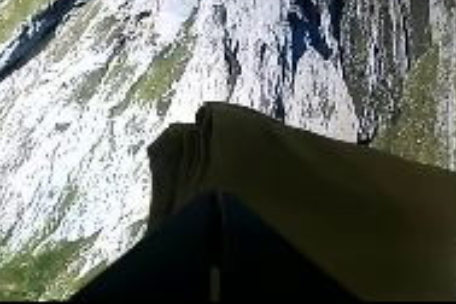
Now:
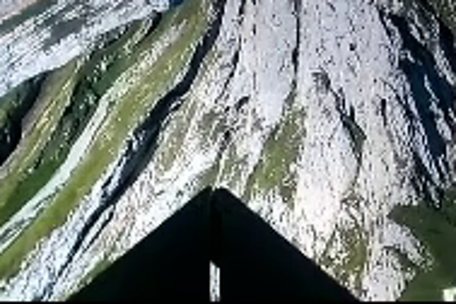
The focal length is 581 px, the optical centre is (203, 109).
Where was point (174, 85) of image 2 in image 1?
out of view
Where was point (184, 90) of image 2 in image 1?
out of view
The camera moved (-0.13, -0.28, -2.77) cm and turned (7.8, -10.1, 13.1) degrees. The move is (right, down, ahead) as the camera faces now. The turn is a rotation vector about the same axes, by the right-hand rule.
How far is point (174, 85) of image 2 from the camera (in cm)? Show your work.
In image 1: out of view, so can't triangulate
Estimated depth ~ 45.6 cm
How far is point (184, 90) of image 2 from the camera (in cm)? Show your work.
In image 1: out of view, so can't triangulate
Estimated depth ~ 45.5 cm
